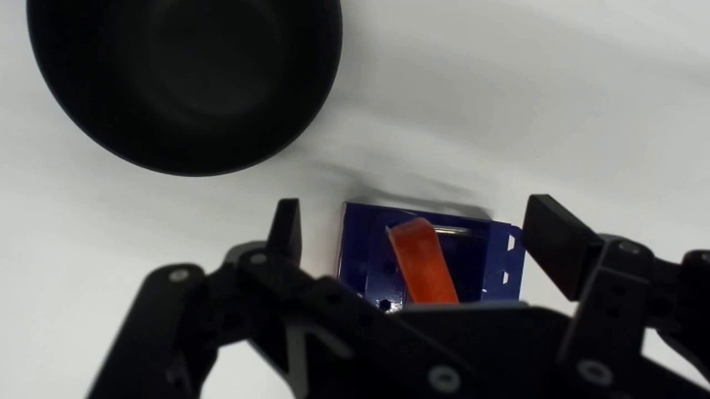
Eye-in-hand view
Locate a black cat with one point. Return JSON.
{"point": null}
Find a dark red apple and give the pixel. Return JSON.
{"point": null}
